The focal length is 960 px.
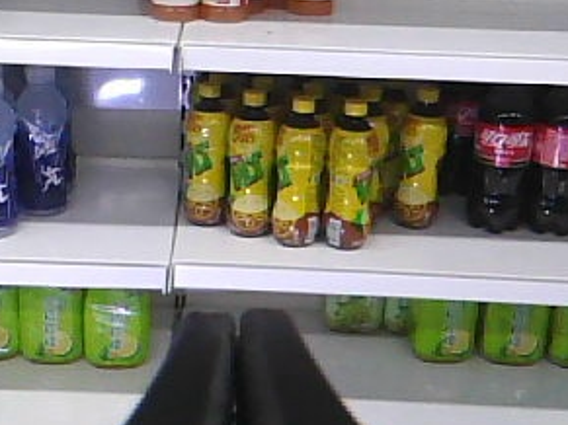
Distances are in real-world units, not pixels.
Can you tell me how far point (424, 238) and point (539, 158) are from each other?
278mm

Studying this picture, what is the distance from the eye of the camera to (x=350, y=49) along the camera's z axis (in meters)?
1.16

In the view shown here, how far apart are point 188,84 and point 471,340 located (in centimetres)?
51.9

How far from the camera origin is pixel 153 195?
1.29 m

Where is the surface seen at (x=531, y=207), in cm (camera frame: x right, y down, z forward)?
(30.4, -0.7, 121.2)

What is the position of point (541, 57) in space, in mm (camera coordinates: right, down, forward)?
(310, -188, 1175)

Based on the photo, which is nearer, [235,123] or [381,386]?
[235,123]

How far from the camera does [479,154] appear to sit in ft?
3.90

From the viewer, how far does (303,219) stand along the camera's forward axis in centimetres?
115.4

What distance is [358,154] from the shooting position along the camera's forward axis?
3.689 feet

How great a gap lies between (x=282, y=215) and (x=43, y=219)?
299 millimetres

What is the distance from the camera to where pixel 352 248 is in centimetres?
115.9

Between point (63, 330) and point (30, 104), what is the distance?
311 millimetres

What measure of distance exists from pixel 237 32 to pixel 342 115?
7.04 inches

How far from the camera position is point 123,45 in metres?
1.14

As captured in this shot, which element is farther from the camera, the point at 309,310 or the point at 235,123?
the point at 309,310

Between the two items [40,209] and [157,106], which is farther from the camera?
[157,106]

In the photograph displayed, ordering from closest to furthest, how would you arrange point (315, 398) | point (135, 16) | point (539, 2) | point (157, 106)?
point (315, 398) < point (135, 16) < point (157, 106) < point (539, 2)

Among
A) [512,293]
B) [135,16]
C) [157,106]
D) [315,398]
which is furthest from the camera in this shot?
[157,106]

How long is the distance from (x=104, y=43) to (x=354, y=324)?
0.54 meters

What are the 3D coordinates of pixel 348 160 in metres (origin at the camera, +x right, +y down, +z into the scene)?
(0.074, -0.060, 1.126)

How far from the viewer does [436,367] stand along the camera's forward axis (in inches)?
52.76

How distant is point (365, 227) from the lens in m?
1.15
